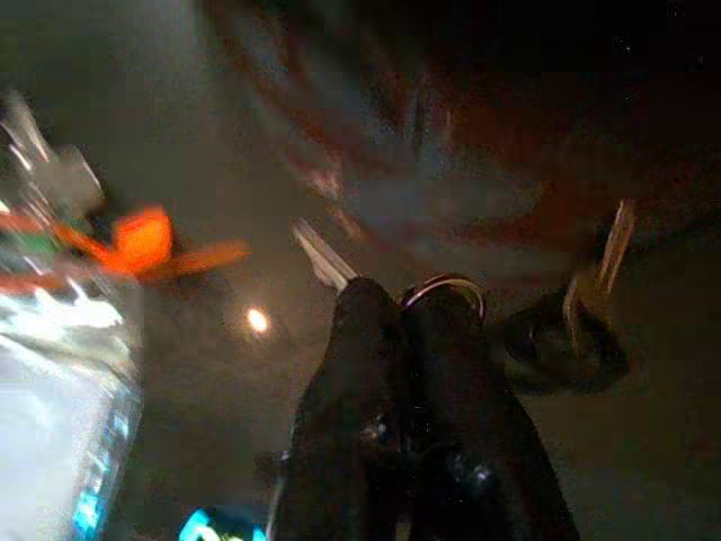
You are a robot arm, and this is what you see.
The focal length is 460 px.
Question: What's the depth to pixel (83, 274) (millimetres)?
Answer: around 115 millimetres

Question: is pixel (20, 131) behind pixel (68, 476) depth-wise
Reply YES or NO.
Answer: YES

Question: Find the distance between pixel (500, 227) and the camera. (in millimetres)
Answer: around 132 millimetres

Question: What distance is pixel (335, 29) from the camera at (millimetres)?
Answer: around 149 millimetres

